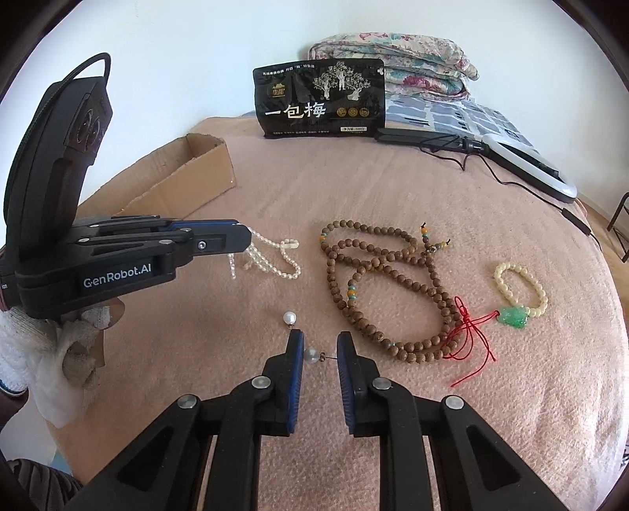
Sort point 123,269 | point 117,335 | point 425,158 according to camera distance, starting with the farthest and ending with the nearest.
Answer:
point 425,158 → point 117,335 → point 123,269

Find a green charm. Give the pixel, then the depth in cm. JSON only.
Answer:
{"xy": [513, 318], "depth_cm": 14.3}

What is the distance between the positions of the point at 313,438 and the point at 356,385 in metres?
0.07

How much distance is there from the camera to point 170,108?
449 millimetres

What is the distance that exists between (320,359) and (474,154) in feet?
1.45

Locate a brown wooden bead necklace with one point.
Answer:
(377, 283)

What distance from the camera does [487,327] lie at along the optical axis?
0.15 meters

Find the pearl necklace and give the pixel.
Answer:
(275, 260)

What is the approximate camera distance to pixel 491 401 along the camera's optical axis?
113mm

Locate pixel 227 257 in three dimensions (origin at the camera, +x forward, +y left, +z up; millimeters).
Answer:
(212, 82, 15)

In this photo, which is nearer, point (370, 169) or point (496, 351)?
point (496, 351)

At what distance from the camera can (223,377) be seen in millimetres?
144

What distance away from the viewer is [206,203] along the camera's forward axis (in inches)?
10.98

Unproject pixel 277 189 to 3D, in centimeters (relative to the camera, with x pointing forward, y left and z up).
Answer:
(28.0, 4.7, 10.2)

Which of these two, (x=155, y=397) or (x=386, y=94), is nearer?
(x=155, y=397)

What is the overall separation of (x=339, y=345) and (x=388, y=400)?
46mm

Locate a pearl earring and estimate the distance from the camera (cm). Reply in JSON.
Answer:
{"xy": [311, 355], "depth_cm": 15.0}

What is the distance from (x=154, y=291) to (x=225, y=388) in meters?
0.13

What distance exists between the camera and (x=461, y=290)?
0.560ft

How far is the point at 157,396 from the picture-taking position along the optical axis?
0.13 metres

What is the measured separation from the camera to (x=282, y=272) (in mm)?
196

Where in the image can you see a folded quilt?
(393, 59)
